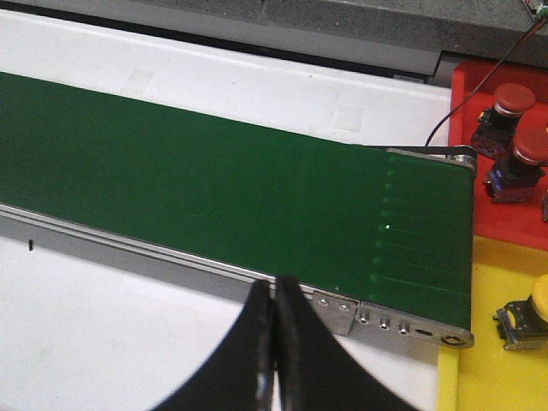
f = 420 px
The left/right gap between the gripper fingers and the red plastic tray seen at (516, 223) measures 0.235 m to the right.
The straight-line distance between the gripper tips and the red cap seen at (515, 98) is 0.397 m.
The fingertips would draw even with the red plastic tray after a forward move of 0.285 m.
